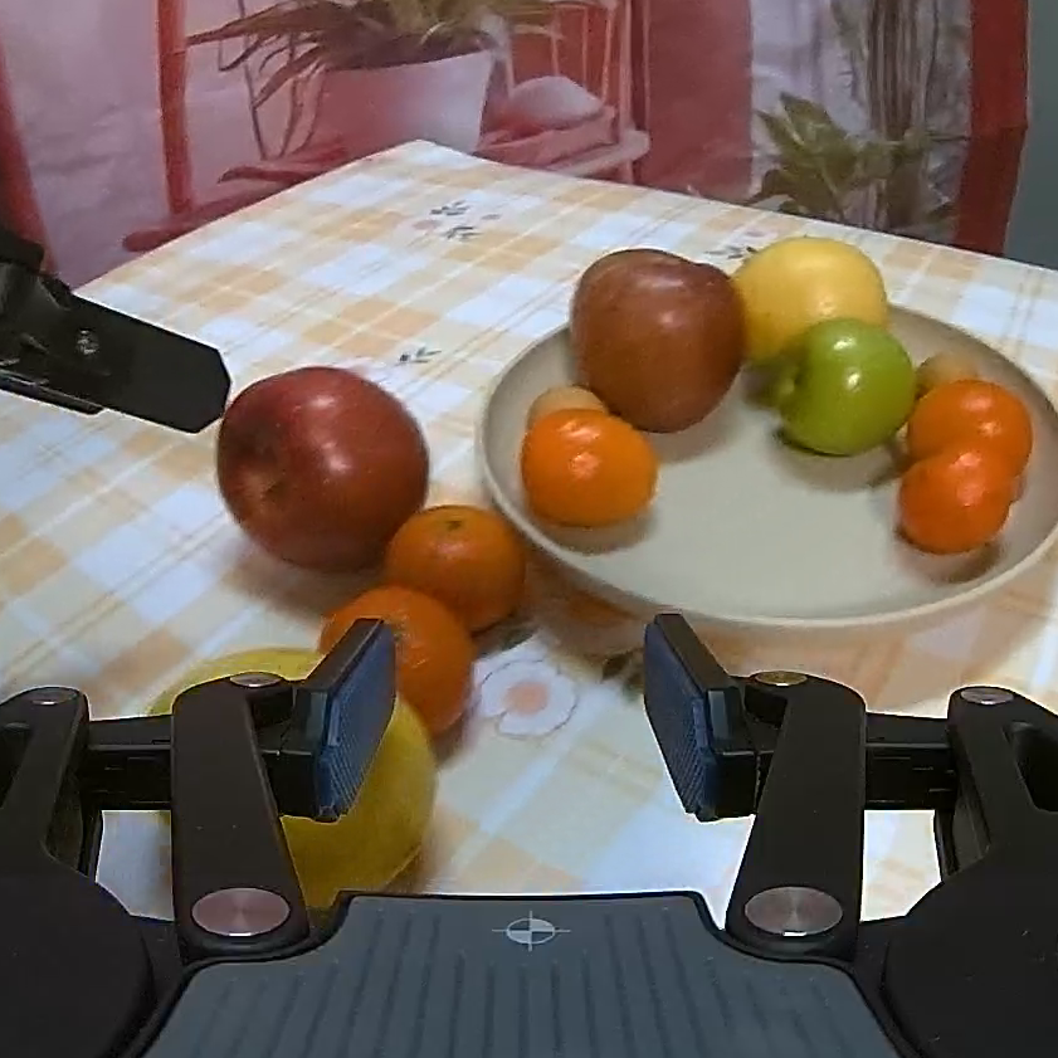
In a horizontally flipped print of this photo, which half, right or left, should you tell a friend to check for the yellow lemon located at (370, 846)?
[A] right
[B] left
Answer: [A] right
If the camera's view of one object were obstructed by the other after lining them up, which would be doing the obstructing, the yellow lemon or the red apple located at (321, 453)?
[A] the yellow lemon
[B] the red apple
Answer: [A] the yellow lemon
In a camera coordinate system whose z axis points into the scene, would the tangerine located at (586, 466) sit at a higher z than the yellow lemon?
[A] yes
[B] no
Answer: [A] yes
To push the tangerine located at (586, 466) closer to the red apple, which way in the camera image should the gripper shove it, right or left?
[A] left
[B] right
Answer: [A] left
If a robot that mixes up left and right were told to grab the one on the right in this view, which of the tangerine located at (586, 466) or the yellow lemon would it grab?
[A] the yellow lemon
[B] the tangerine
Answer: [A] the yellow lemon
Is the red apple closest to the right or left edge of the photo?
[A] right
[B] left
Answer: [B] left
